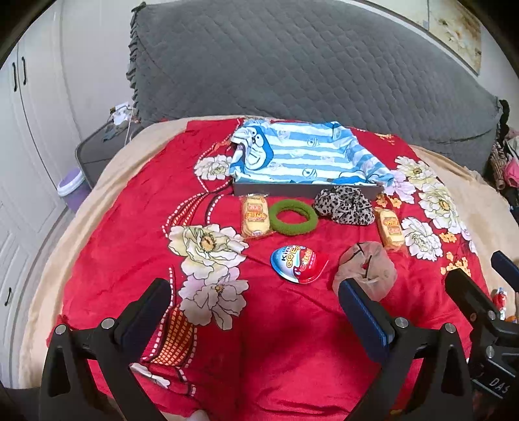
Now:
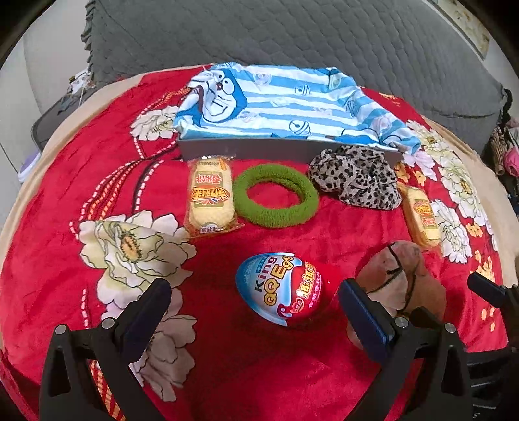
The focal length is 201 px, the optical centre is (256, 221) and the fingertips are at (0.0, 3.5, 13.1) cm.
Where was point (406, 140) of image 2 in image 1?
[382, 177]
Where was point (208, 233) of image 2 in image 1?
[256, 236]
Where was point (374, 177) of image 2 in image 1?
[353, 205]
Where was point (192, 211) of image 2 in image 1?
[246, 224]
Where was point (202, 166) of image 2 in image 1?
[250, 200]
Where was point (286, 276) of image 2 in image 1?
[297, 252]
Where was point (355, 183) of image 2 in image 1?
[340, 209]
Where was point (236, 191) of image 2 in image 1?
[270, 214]
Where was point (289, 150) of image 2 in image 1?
[301, 191]
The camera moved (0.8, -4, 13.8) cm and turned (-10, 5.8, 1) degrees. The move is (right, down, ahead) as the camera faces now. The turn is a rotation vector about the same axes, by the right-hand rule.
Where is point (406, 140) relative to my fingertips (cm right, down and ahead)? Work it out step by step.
Same point in image 1: (382, 177)
Lens distortion: too large to triangulate
Depth by eye ≈ 20.2 cm
Right of the camera ≈ 20.7 cm
Down from the camera ≈ -11.3 cm
From the fingertips = (right, down, depth) − fingertips = (20.7, -11.3, 20.2) − (0.0, 3.5, 13.1) = (20.7, -14.8, 7.1) cm
Between the fingers? no
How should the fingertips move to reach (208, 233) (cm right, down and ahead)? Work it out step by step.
Same point in image 1: (256, 236)
Lens distortion: small
Corrected for the turn = (256, 236) rotated by (10, -5.8, -1) degrees = (235, 201)
Shift in y = 201 − 233 = -32 px
Pixels from centre = 201 − 221 = -20 px
Depth = (focal length × move down − pixels from centre × move ahead) / shift = (201 × (-4) − (-20) × 13.8) / (-32) = (-804 − (-276)) / (-32) = -528 / (-32) = 16.5 cm
Right of the camera ≈ -4.1 cm
Down from the camera ≈ 1.0 cm
From the fingertips = (right, down, depth) − fingertips = (-4.1, 1.0, 16.5) − (0.0, 3.5, 13.1) = (-4.1, -2.5, 3.4) cm
Between the fingers? no
